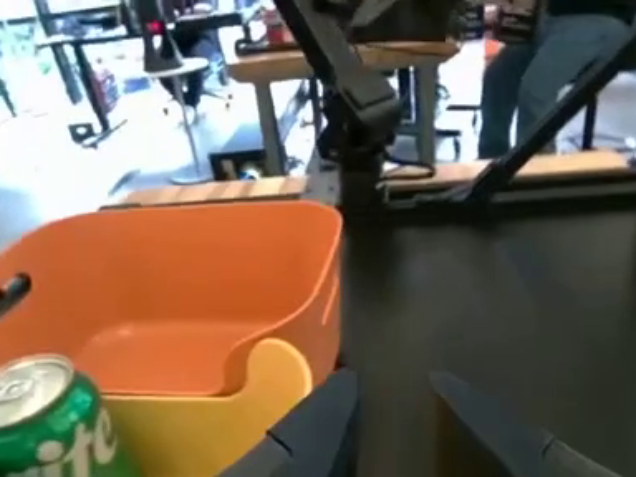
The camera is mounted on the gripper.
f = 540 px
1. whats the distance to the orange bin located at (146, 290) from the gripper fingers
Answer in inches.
17.6 inches
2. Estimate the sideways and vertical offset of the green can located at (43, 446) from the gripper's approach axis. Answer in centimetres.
left 15.7 centimetres, then down 10.0 centimetres
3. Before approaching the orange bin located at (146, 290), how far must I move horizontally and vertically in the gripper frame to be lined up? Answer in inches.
left 7.9 inches, then down 4.3 inches
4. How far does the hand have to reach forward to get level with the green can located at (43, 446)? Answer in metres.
0.123 metres
